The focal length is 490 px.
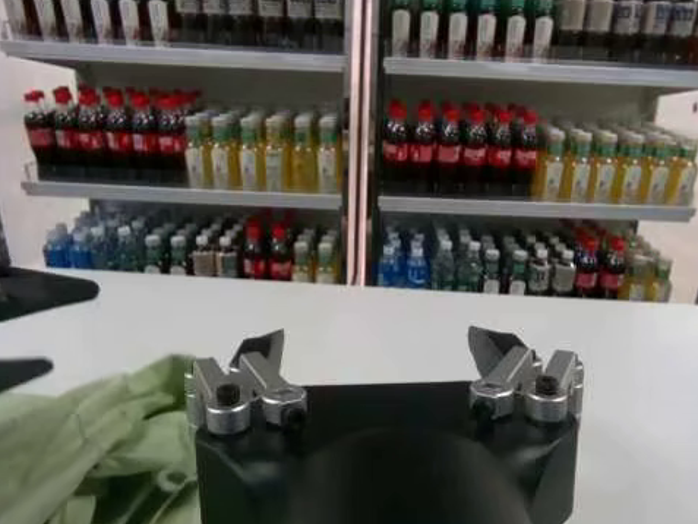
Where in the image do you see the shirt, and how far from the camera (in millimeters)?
[62,448], 297 millimeters

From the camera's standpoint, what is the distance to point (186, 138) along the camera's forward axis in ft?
4.552

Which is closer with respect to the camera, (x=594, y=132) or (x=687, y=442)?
(x=687, y=442)

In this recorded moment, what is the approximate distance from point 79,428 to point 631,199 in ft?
4.584

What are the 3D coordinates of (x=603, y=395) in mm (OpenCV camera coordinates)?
(196, 103, 356)

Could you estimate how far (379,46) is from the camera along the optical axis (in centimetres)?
119.4

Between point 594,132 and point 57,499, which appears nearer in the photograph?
point 57,499

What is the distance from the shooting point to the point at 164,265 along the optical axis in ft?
4.895

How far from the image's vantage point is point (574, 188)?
4.251 feet

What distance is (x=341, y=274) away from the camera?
1433 mm

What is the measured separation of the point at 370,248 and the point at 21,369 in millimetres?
1008

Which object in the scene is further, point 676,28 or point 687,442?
point 676,28

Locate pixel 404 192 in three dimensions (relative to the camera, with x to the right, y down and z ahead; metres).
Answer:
(0.157, -0.193, 1.349)

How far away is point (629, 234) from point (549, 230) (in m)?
0.248

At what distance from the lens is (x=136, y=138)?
1.381 metres

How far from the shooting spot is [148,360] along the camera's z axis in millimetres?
402

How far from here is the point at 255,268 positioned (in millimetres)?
1446

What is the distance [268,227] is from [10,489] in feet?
4.070
